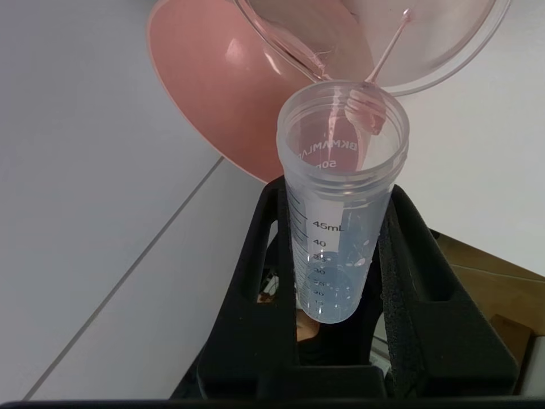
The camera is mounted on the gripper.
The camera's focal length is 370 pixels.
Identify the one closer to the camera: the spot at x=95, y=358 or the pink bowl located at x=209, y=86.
The pink bowl located at x=209, y=86.
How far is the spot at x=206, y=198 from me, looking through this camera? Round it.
About 45 centimetres.
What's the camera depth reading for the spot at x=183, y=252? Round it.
About 46 centimetres.
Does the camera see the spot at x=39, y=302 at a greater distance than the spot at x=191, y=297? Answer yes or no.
No.
